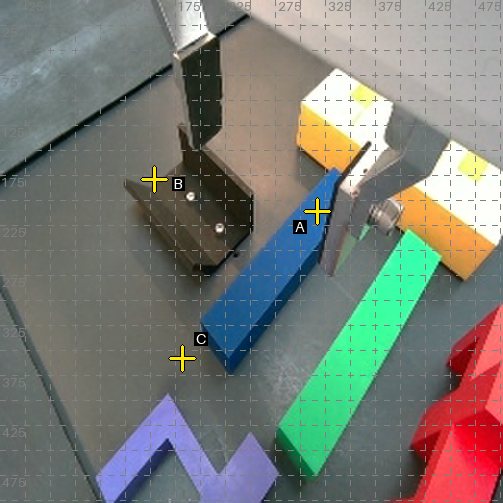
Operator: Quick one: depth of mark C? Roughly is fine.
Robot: Maybe 0.29 m.
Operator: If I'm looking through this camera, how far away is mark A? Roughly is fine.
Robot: I'd say 0.32 m.
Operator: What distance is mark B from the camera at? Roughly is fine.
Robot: Roughly 0.39 m from the viewpoint.
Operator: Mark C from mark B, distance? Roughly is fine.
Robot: Estimated: 0.18 m.
